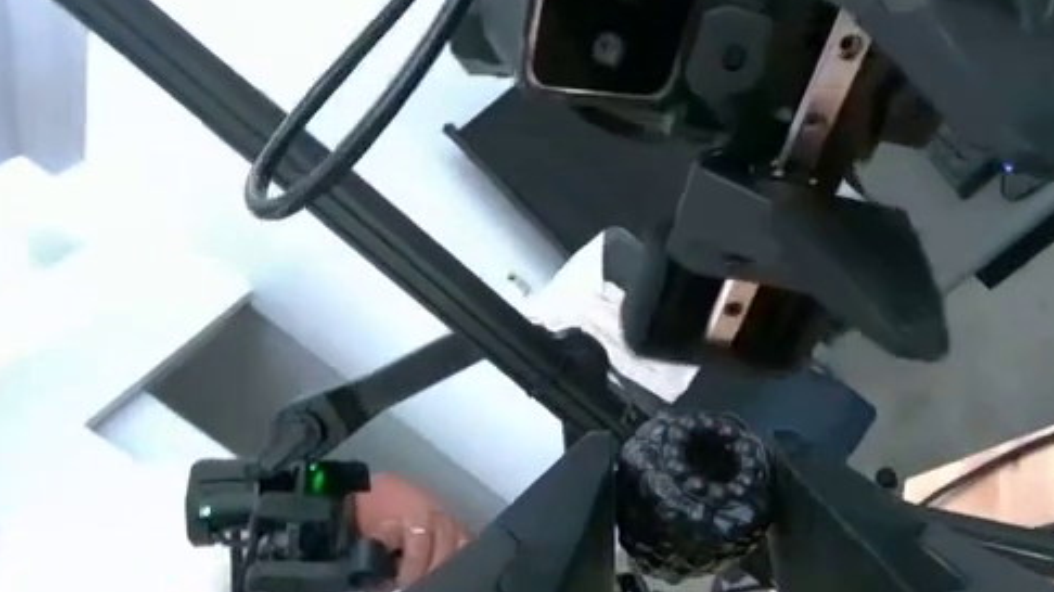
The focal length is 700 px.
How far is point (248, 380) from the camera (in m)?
3.635
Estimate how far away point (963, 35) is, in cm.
12.5
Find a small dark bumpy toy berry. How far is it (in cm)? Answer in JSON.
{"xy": [692, 469], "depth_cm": 9.6}
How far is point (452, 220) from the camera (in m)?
3.096
